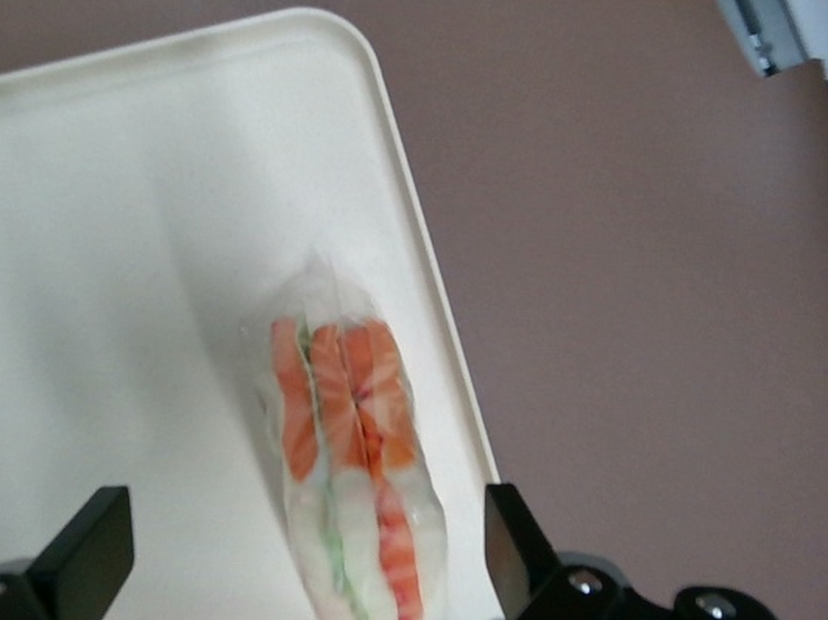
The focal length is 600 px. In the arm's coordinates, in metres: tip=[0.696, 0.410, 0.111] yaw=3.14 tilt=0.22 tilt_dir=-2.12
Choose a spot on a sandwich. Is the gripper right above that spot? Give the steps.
Sandwich: at (348, 472)
Spot straight below the gripper: (306, 445)
Error right in the image ≈ 0.014 m
Error up in the image ≈ -0.010 m
Image right, in the arm's axes = (cos(yaw), sin(yaw)) = (cos(3.14), sin(3.14)) = (-1.000, 0.002)
Image up, in the arm's axes = (-sin(yaw), cos(yaw)) = (-0.002, -1.000)
Move = error right × image right + error up × image up = 0.014 × (-1.000, 0.002) + (-0.010) × (-0.002, -1.000) = (-0.014, 0.010) m
Target = tip + move = (0.696, 0.410) + (-0.014, 0.010) = (0.682, 0.420) m
Length of the move = √((-0.014)² + 0.010²) = 0.017 m
Lined up (within 0.02 m)? 0.017 < 0.02, so yes
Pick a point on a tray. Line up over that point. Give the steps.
Tray: at (50, 268)
Spot straight below the gripper: (306, 445)
Error right in the image ≈ -0.108 m
Error up in the image ≈ 0.068 m
Image right, in the arm's axes = (cos(yaw), sin(yaw)) = (cos(3.14), sin(3.14)) = (-1.000, 0.002)
Image up, in the arm's axes = (-sin(yaw), cos(yaw)) = (-0.002, -1.000)
Move = error right × image right + error up × image up = -0.108 × (-1.000, 0.002) + 0.068 × (-0.002, -1.000) = (0.108, -0.068) m
Target = tip + move = (0.696, 0.410) + (0.108, -0.068) = (0.804, 0.342) m
Length of the move = √(0.108² + (-0.068)²) = 0.128 m
Lined up before the move (within 0.02 m)? 0.128 ≥ 0.02, so no
